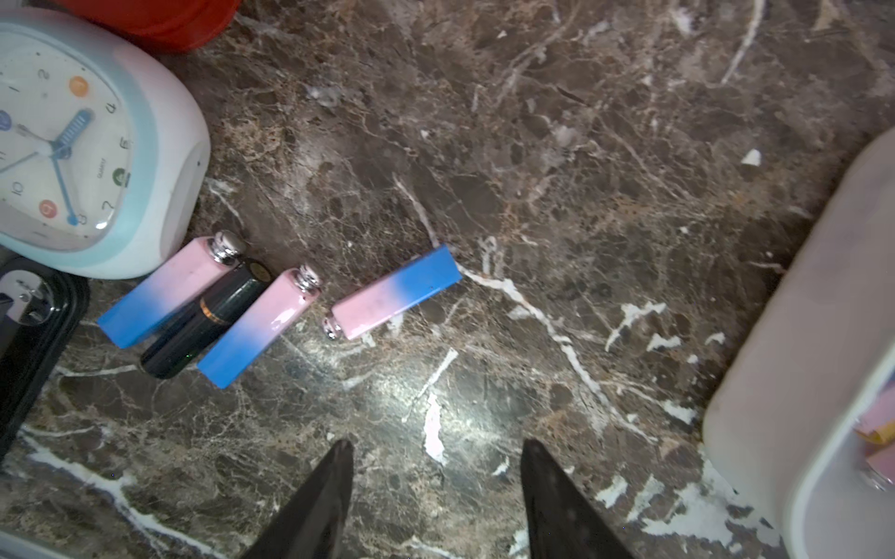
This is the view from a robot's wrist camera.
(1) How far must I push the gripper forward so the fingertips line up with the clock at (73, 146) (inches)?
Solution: Approximately 3.2 inches.
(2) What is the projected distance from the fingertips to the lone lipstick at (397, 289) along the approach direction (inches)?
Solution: Looks like 3.2 inches.
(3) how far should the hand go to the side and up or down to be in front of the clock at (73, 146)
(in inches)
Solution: Correction is 6.2 inches left and 3.0 inches up.
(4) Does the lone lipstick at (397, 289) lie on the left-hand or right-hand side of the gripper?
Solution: Left!
